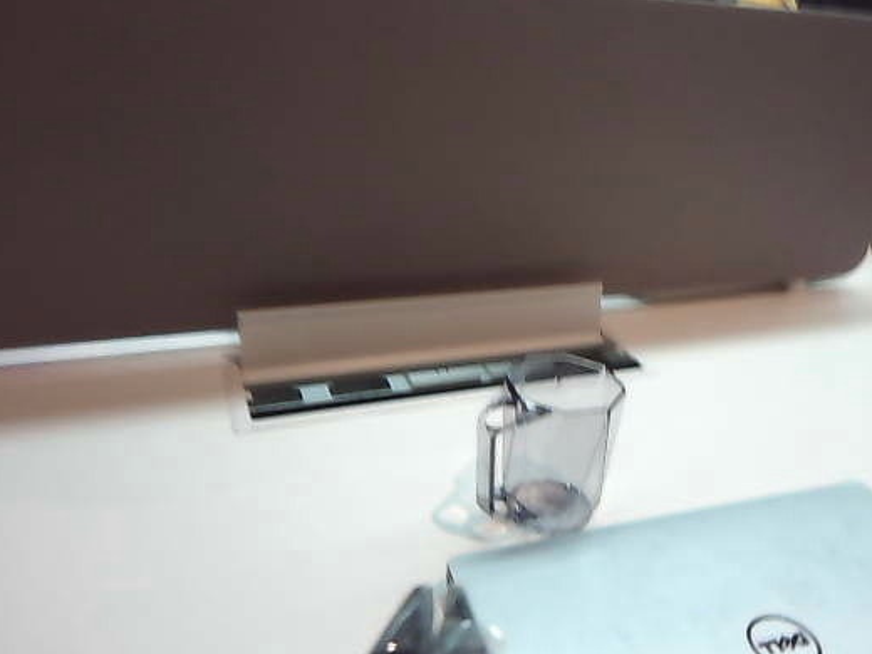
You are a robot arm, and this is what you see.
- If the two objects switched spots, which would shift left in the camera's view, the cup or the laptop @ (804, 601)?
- the laptop
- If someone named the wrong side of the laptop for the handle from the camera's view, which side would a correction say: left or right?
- left
